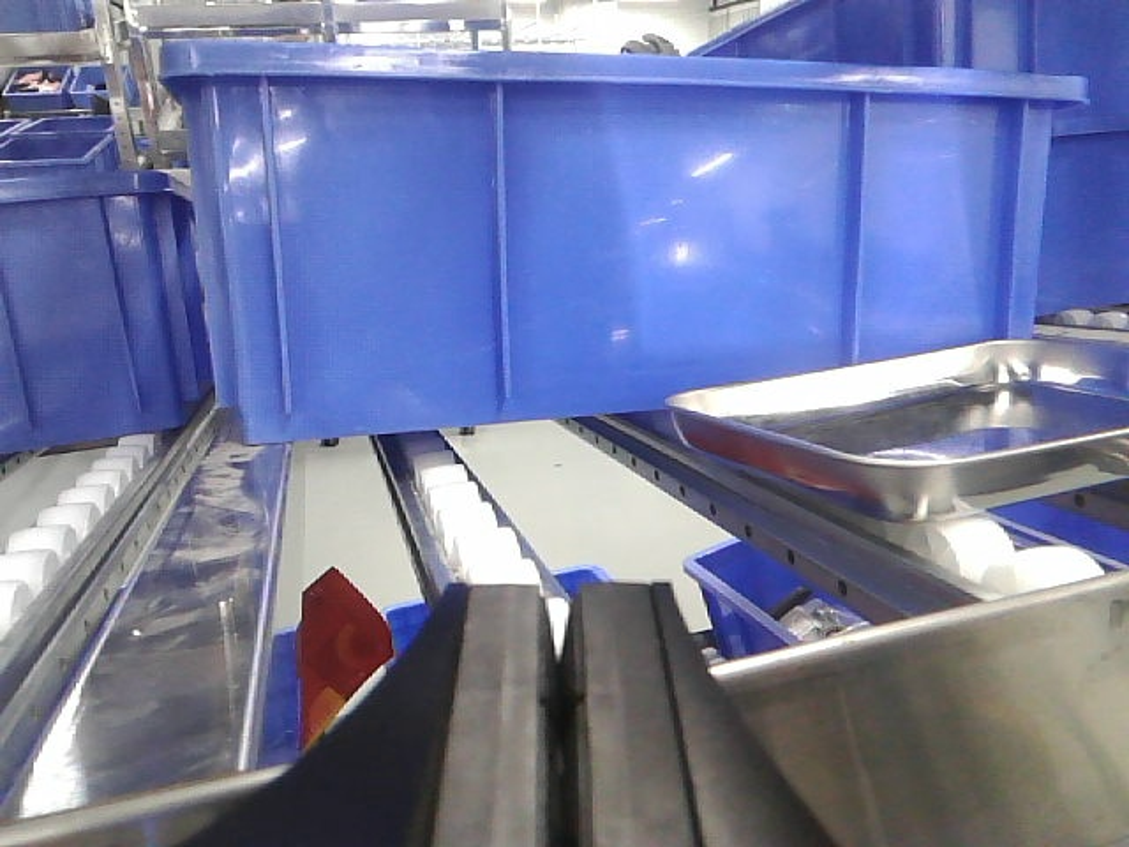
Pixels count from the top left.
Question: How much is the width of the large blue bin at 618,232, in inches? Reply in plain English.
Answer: The large blue bin at 618,232 is approximately 6.8 in in width.

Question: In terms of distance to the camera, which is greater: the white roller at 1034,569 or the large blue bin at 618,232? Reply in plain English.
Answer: Between the white roller at 1034,569 and the large blue bin at 618,232, the object deeper in the scene is the large blue bin.

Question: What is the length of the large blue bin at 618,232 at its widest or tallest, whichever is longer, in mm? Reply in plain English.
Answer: The real-world length of the large blue bin at 618,232 comes to approximately 469 mm.

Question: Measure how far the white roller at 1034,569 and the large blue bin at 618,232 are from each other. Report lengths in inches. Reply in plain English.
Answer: The actual distance between the white roller at 1034,569 and the large blue bin at 618,232 is close to 9.3 in.

